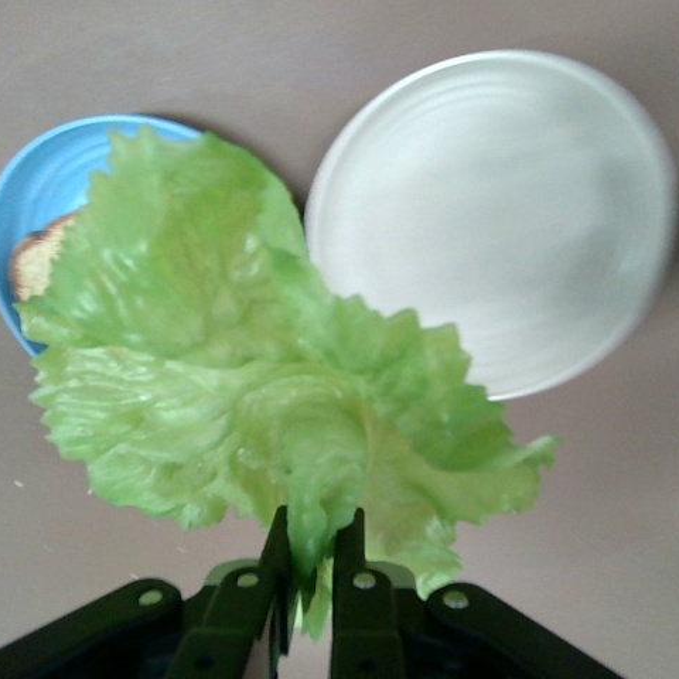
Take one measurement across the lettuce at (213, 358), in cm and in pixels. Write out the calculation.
True size ~ 14.7 cm
Opposite edges: (67, 232), (457, 567)
Apparent size = sqrt((457 - 67)**2 + (567 - 232)**2) = 514 px
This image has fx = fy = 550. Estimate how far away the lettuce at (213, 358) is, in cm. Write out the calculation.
Distance from the camera = focal length * true size / apparent size = 550 * 14.7 / 514 = 15.7 cm
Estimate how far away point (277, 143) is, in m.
0.313
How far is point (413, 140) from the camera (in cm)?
30.0
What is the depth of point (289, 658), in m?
0.541
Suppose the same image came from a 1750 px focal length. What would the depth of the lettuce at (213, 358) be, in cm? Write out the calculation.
Distance from the camera = focal length * true size / apparent size = 1750 * 14.7 / 514 = 50.0 cm
